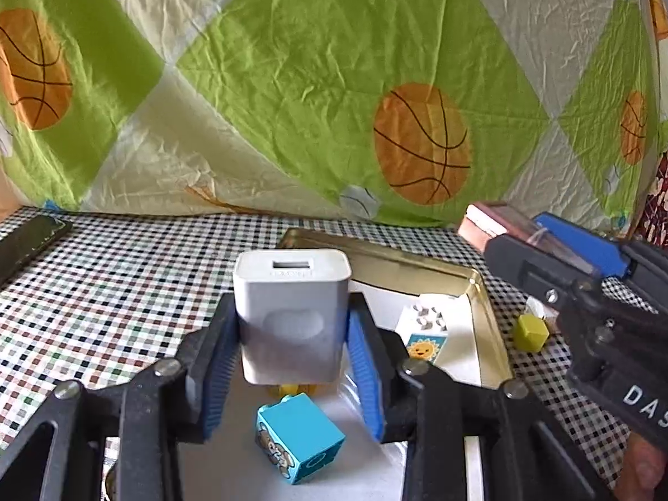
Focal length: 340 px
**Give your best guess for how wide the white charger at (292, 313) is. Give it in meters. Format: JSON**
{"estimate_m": 0.034}

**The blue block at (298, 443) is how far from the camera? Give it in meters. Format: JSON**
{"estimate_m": 0.144}

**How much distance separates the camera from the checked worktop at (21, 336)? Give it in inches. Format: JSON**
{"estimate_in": 8.1}

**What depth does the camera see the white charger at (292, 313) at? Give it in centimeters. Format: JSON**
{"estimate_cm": 10.5}

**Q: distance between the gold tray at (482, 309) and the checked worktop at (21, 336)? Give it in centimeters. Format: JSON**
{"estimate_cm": 39.5}

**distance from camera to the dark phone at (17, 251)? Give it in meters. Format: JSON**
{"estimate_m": 0.298}

